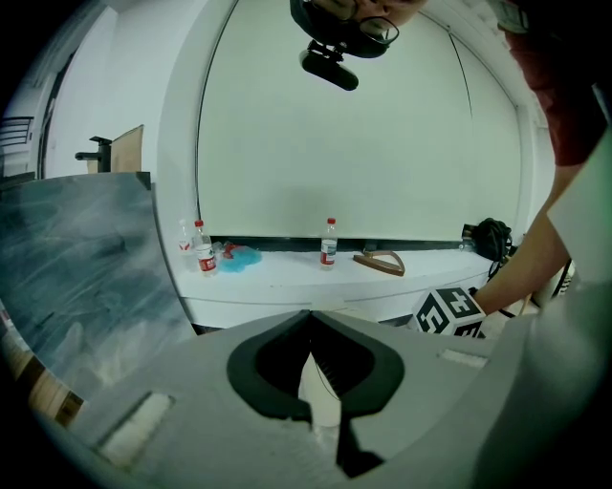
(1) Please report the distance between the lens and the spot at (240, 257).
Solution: 64.4 cm
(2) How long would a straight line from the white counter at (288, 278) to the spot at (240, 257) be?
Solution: 26.4 cm
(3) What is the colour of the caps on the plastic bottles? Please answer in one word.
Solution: Red
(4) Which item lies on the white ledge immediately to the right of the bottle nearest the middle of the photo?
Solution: A brown, roughly triangular object
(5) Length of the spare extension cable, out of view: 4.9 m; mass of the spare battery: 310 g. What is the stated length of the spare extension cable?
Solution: The stated length of the spare extension cable is 4.9 m.
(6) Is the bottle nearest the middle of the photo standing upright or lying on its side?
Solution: Standing upright
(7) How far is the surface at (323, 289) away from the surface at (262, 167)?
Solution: 56.2 cm
